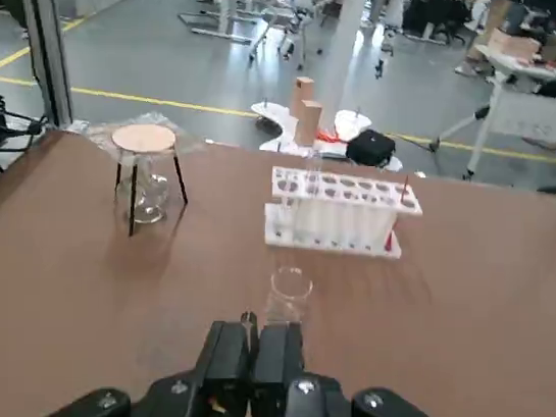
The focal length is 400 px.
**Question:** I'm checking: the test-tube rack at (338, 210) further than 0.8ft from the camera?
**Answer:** yes

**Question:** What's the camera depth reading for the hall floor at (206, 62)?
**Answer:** about 11.9ft

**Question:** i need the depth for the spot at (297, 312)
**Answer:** about 1.6ft

